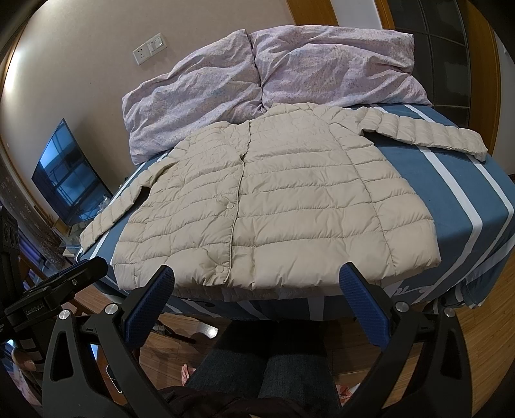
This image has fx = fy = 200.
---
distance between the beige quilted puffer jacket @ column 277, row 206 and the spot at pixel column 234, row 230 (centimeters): 7
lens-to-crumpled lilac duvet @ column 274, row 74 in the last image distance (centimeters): 54
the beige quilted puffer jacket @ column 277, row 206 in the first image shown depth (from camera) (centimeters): 27
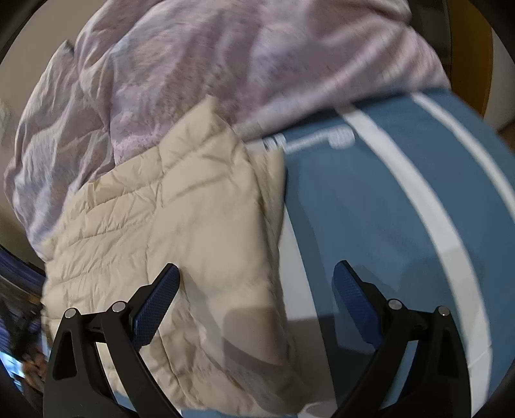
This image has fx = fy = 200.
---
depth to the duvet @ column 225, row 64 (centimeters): 17
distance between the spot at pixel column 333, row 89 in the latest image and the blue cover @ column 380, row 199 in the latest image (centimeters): 13
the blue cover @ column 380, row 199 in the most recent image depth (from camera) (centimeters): 14
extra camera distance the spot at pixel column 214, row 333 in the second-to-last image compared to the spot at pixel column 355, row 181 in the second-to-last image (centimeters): 63
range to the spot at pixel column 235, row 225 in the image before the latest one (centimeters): 26
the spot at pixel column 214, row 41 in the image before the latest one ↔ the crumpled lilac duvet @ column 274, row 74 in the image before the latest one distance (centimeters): 30
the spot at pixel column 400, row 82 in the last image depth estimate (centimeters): 17
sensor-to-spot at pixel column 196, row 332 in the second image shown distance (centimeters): 10
